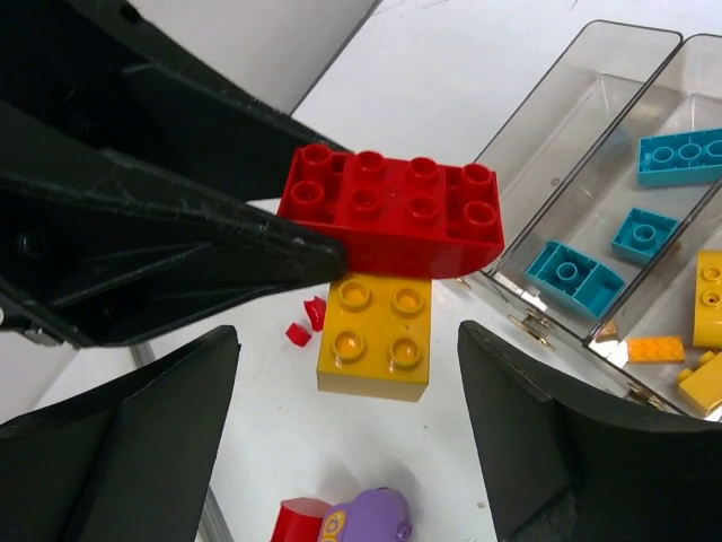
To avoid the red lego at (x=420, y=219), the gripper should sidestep left.
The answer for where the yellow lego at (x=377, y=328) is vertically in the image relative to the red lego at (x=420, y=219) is down.
